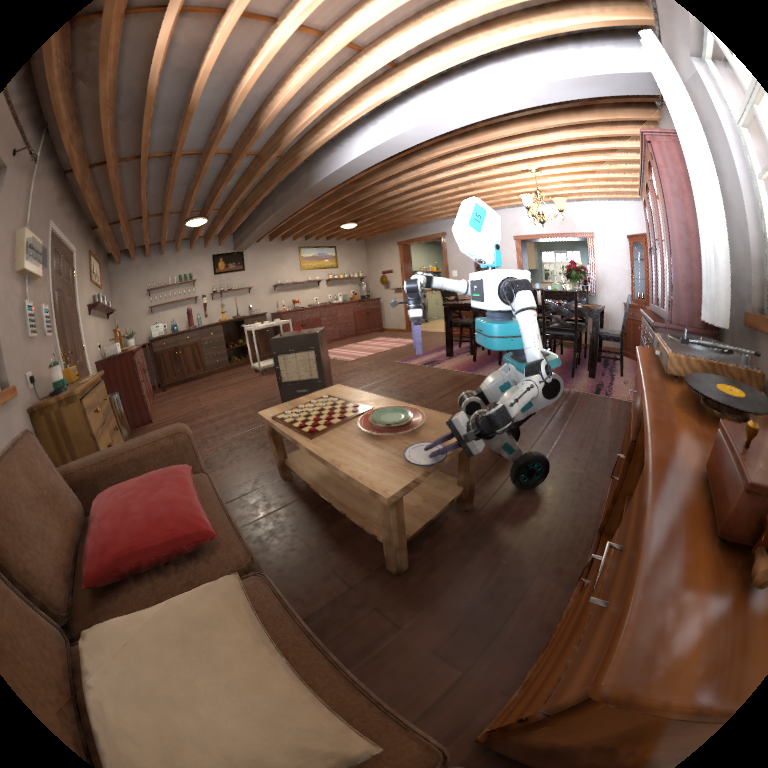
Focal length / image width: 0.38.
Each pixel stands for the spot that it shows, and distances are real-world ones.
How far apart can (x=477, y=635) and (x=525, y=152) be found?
3592mm

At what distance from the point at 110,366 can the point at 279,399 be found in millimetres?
2030

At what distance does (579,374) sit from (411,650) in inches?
123.66

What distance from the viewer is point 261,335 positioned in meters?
4.95

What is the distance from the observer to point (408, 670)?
542 mm

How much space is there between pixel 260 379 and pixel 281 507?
2889mm

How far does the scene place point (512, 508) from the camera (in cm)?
116.1

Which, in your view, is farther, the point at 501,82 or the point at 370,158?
the point at 370,158

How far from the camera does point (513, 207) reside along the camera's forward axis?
4.00 m

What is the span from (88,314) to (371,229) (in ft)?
18.02

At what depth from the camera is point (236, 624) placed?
289 millimetres

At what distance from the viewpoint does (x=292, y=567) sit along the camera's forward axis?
96.0 centimetres

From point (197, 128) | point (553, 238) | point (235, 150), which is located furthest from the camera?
point (553, 238)

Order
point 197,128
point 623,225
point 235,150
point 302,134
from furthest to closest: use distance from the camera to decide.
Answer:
point 623,225, point 302,134, point 235,150, point 197,128

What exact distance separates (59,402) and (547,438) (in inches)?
110.06

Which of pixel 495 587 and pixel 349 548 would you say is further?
pixel 349 548

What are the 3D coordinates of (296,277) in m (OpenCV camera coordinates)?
(-1.876, -2.284, 5.747)

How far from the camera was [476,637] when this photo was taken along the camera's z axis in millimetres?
618

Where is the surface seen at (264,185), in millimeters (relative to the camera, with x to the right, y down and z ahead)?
(-1383, -2297, 2612)

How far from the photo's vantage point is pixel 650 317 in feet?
3.54

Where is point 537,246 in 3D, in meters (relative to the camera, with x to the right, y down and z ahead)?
(4.389, -3.932, 6.853)

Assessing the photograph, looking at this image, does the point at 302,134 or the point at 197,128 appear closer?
the point at 197,128

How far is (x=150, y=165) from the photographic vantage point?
58.48 inches
